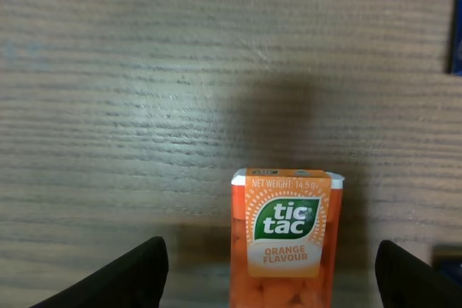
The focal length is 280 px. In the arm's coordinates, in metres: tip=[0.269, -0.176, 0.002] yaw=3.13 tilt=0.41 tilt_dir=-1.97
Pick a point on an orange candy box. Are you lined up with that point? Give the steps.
Orange candy box: at (288, 249)
Where the gripper would land: (266, 257)
Error right in the picture ≈ 0.006 m
Error up in the picture ≈ 0.007 m
Picture right, in the arm's axes = (cos(yaw), sin(yaw)) = (cos(3.13), sin(3.13)) = (-1.000, 0.012)
Picture up, in the arm's axes = (-sin(yaw), cos(yaw)) = (-0.012, -1.000)
Move = error right × picture right + error up × picture up = 0.006 × (-1.000, 0.012) + 0.007 × (-0.012, -1.000) = (-0.006, -0.007) m
Target = tip + move = (0.269, -0.176) + (-0.006, -0.007) = (0.263, -0.183) m
Length of the move = √((-0.006)² + (-0.007)²) = 0.009 m
Lined up (within 0.02 m)? 0.009 < 0.02, so yes
